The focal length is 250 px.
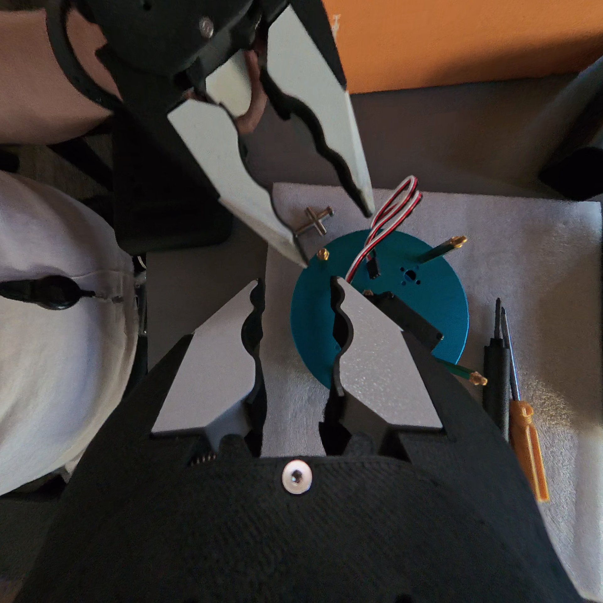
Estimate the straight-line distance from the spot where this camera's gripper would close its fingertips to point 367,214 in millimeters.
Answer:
59

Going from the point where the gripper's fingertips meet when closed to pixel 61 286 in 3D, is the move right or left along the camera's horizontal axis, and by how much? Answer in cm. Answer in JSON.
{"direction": "left", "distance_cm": 21.3}

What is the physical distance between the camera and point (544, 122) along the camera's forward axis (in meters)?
0.223

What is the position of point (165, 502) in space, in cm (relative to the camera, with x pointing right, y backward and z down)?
(-2.5, -4.7, 3.7)

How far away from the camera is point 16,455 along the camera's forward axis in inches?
9.01

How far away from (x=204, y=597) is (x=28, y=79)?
1.039ft

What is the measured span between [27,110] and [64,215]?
82 mm

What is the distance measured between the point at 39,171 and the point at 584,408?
163.8 cm

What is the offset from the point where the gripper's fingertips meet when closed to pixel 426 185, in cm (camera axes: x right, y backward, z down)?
(11.1, -6.9, -8.9)

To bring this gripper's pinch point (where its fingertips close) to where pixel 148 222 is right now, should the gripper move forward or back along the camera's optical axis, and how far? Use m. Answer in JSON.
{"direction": "forward", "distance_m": 0.054}

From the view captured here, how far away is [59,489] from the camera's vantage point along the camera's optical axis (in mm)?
321

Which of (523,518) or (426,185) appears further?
(426,185)

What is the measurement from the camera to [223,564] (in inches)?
1.57

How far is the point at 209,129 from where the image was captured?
4.81 inches

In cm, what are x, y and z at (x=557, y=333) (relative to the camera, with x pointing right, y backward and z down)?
(21.1, -20.8, 2.6)

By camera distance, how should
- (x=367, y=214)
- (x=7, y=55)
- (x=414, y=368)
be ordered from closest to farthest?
(x=414, y=368)
(x=367, y=214)
(x=7, y=55)

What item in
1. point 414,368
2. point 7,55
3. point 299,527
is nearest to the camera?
point 299,527

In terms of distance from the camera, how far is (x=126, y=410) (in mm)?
67

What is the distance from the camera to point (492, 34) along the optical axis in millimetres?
186

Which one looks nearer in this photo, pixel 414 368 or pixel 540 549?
pixel 540 549

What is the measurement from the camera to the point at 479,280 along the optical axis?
213 millimetres

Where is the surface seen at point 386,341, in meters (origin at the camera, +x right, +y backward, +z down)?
(0.030, -0.089, 0.014)

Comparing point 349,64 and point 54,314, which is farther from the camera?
point 54,314

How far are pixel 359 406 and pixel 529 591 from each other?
1.52 inches

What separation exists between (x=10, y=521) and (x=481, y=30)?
67.5 centimetres

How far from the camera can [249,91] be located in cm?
15.4

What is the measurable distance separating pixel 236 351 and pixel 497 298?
0.219 meters
